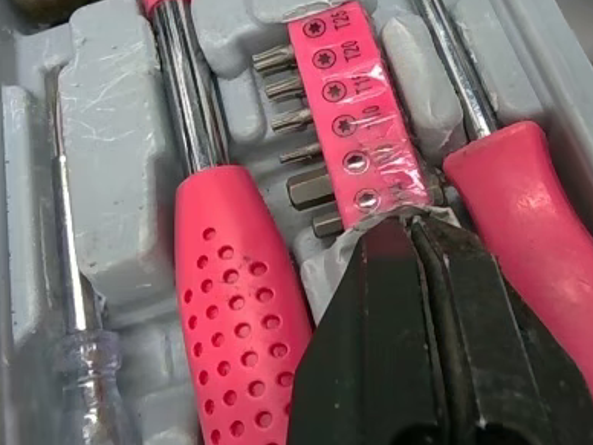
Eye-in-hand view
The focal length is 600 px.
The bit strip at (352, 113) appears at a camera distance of 11.2 centimeters.
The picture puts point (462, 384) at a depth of 6.1 centimeters.
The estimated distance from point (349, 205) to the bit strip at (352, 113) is 1.8 centimeters.
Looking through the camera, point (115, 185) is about 11.9 centimeters away.
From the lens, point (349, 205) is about 10.8 centimeters away.
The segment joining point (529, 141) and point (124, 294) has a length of 7.9 centimeters.
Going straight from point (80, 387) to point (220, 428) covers 2.8 centimeters.
